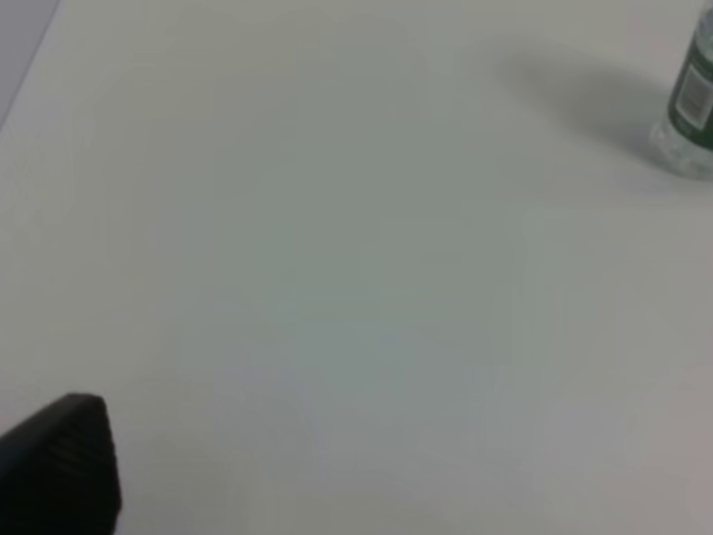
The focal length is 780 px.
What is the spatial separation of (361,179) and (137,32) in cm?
19.3

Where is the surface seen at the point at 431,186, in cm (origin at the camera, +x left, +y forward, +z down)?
(-3.9, 40.2, -4.2)

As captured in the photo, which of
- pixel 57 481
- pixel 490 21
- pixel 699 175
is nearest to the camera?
pixel 57 481

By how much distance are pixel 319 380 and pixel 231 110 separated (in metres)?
0.186

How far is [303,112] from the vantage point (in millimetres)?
443

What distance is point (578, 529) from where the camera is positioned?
291mm

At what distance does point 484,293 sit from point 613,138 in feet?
0.414

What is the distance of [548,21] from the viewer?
1.582ft

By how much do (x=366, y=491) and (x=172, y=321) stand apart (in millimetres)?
121

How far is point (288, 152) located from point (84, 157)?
11.0 centimetres

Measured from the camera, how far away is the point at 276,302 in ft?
1.192

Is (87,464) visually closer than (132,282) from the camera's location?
Yes

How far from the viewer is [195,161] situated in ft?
1.389

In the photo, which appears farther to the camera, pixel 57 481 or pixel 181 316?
pixel 181 316

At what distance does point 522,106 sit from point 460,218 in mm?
91

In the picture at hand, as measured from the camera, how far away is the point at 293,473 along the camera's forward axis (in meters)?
0.310

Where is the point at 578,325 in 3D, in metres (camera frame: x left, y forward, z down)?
(-0.099, 0.345, 0.026)

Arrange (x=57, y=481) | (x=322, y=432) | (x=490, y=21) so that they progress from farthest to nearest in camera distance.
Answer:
(x=490, y=21)
(x=322, y=432)
(x=57, y=481)

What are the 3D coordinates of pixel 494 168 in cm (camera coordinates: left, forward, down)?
(-7.2, 40.7, -5.2)

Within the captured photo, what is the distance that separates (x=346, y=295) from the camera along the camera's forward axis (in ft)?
1.191

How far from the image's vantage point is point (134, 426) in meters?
0.328

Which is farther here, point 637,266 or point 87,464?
point 637,266

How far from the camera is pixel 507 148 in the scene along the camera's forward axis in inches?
16.36
